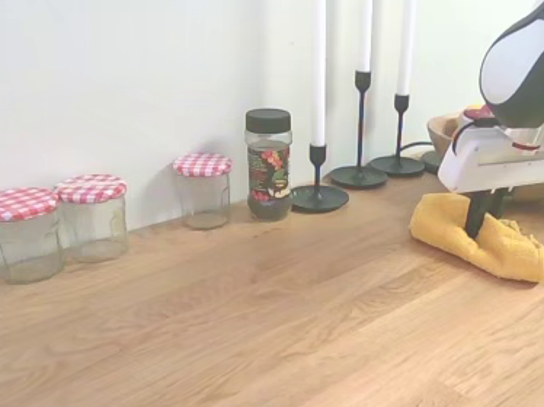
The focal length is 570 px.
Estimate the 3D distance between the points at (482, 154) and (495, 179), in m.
0.055
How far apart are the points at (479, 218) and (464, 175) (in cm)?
10.9
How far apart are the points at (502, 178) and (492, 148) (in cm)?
6.0
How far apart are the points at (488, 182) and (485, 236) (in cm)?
11.0
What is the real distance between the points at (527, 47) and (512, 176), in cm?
24.7
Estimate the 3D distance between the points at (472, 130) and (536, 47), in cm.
16.9
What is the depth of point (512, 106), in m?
0.541
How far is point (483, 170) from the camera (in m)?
0.705
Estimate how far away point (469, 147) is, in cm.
67.0
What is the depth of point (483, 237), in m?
0.808
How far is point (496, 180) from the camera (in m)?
0.730
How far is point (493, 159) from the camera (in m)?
0.705
